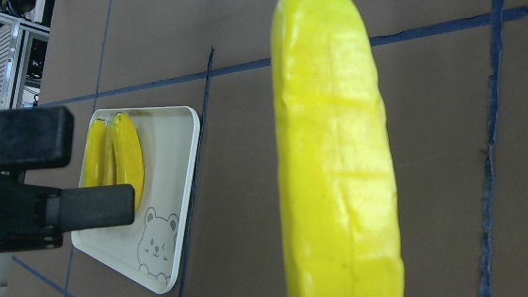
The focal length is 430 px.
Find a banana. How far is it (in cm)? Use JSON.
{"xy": [341, 236], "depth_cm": 11.3}
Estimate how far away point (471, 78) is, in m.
0.357
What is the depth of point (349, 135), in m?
0.119
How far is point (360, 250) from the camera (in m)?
0.114
